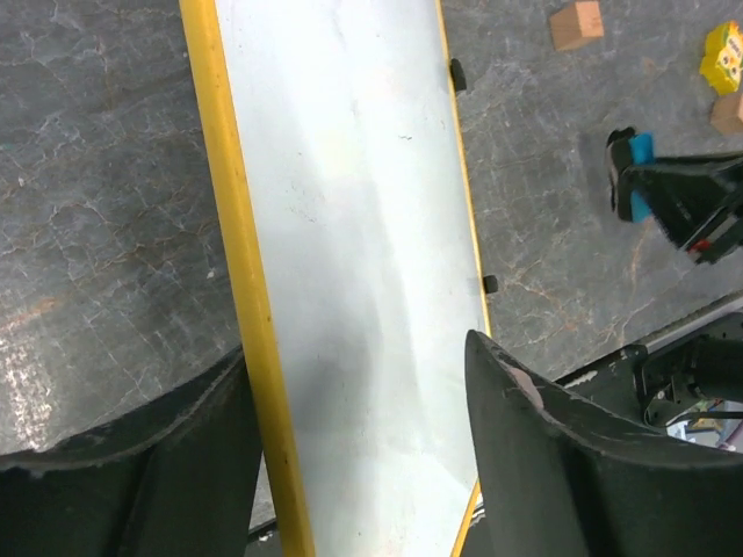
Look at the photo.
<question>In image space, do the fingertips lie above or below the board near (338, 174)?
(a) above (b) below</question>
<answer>b</answer>
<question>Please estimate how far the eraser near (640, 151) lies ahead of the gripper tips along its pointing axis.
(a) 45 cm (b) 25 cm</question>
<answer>b</answer>
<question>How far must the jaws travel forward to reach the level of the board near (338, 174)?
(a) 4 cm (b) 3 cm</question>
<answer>a</answer>
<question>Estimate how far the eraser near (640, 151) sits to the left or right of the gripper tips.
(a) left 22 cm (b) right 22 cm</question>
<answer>b</answer>
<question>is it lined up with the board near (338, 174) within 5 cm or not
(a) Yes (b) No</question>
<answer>a</answer>
